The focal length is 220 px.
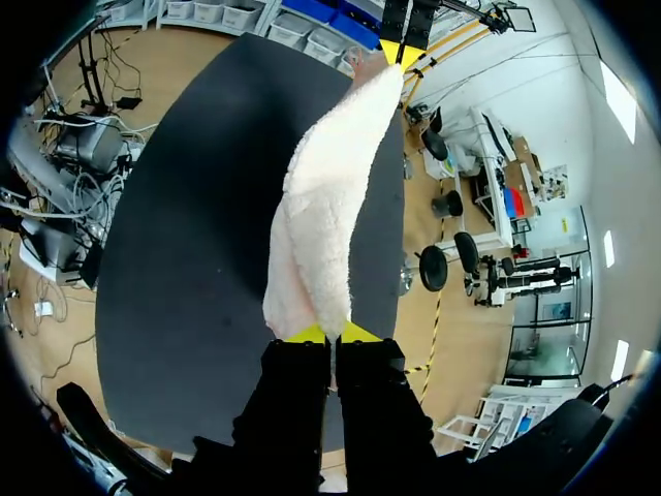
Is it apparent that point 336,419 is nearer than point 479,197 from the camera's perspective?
Yes

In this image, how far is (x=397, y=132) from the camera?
662 mm

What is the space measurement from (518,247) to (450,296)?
10.688 ft

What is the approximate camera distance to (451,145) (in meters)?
2.22

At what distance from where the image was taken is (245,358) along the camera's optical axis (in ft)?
1.12

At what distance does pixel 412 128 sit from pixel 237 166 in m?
2.15

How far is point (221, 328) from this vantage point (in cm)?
33.2

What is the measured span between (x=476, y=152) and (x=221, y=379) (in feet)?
10.09

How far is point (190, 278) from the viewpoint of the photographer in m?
0.32

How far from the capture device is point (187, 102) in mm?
332

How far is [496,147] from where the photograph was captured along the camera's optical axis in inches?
60.27

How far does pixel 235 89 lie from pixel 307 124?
0.707 feet

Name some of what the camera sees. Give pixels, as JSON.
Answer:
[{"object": "towel", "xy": [331, 207]}]

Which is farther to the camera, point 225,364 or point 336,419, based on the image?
point 336,419

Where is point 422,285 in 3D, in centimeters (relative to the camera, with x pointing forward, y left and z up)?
(172.5, -74.0, -33.8)

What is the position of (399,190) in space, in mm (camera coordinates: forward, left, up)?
(616, -189, 164)

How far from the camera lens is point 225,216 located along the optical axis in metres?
0.37

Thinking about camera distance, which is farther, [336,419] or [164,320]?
[336,419]
